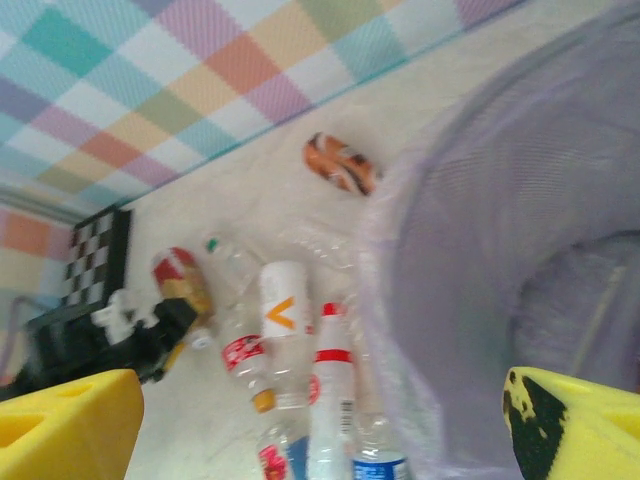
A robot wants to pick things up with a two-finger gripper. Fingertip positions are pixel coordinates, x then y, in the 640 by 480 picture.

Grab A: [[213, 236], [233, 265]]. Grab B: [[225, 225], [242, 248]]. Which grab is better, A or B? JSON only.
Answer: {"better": "A", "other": "slips"}

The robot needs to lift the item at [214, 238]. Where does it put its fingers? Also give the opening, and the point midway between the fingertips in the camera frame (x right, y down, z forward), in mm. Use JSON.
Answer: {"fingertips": [[217, 261], [235, 236]], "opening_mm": 53, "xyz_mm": [-150, 13, 660]}

